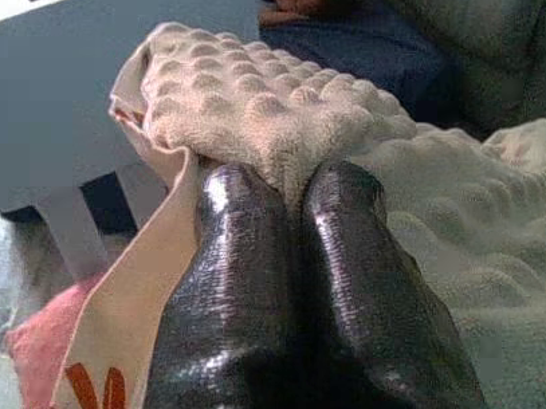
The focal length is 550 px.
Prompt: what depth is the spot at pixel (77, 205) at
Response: The spot at pixel (77, 205) sits about 59.8 cm away.

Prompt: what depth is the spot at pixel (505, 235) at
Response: The spot at pixel (505, 235) sits about 12.0 cm away.

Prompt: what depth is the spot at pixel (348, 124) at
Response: The spot at pixel (348, 124) sits about 11.4 cm away.

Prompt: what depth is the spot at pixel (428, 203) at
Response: The spot at pixel (428, 203) sits about 11.8 cm away.

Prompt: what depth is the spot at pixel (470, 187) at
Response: The spot at pixel (470, 187) sits about 12.9 cm away.

